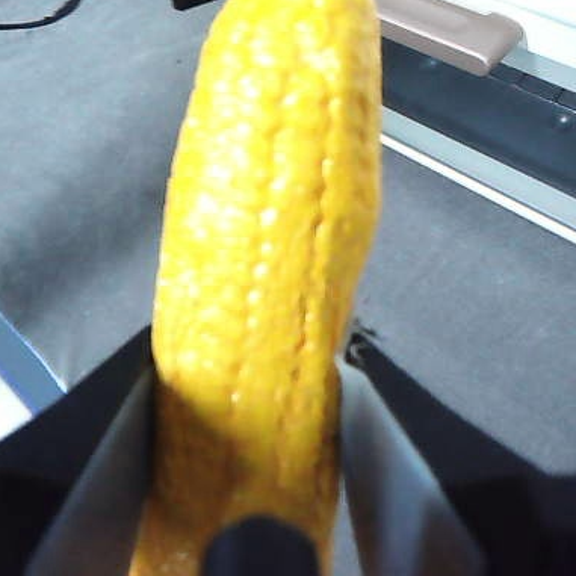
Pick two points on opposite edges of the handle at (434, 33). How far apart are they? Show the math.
Actual span ≈ 2.5 cm
Endpoints: (428, 55), (445, 2)
Span in the image = √((445 - 428)² + (55 - 2)²) = 56 px
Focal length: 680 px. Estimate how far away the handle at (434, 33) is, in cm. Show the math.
Depth = focal length × actual span / span in the image = 680 × 2.5 / 56 = 30.4 cm
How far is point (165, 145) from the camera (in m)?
0.561
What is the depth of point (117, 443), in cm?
9.2
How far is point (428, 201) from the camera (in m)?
0.471
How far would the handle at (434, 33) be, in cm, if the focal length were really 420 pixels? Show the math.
Depth = focal length × actual span / span in the image = 420 × 2.5 / 56 = 18.8 cm
